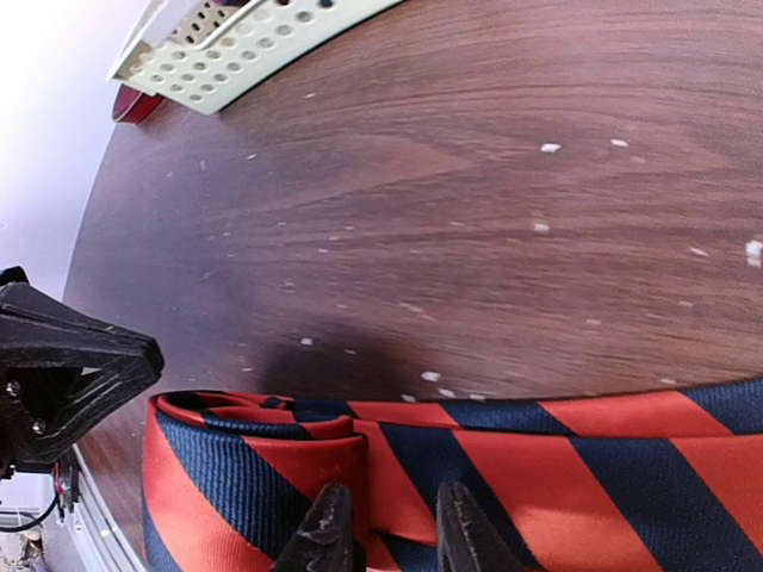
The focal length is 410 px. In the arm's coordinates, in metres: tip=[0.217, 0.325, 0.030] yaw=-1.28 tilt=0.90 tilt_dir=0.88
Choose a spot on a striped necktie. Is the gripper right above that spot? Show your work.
Striped necktie: pixel (645, 482)
Spot straight below the gripper: (419, 492)
Gap right in the image ≈ 0.060 m
Gap up in the image ≈ 0.002 m
Image right, in the arm's axes = (cos(yaw), sin(yaw)) = (cos(-1.28), sin(-1.28)) = (0.287, -0.958)
Image up, in the arm's axes = (-sin(yaw), cos(yaw)) = (0.958, 0.287)
Move = gap right × image right + gap up × image up = 0.060 × (0.287, -0.958) + 0.002 × (0.958, 0.287) = (0.019, -0.057) m
Target = tip + move = (0.217, 0.325) + (0.019, -0.057) = (0.236, 0.268) m
Distance to move = √(0.019² + (-0.057)²) = 0.060 m
Lined up (within 0.02 m)? 0.060 ≥ 0.02, so no
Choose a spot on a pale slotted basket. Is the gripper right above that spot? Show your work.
Pale slotted basket: pixel (221, 50)
Spot straight below the gripper: (419, 492)
Gap right in the image ≈ -0.096 m
Gap up in the image ≈ 0.207 m
Image right, in the arm's axes = (cos(yaw), sin(yaw)) = (cos(-1.28), sin(-1.28)) = (0.287, -0.958)
Image up, in the arm's axes = (-sin(yaw), cos(yaw)) = (0.958, 0.287)
Move = gap right × image right + gap up × image up = -0.096 × (0.287, -0.958) + 0.207 × (0.958, 0.287) = (0.171, 0.151) m
Target = tip + move = (0.217, 0.325) + (0.171, 0.151) = (0.388, 0.476) m
Distance to move = √(0.171² + 0.151²) = 0.228 m
Lined up (within 0.02 m)? 0.228 ≥ 0.02, so no
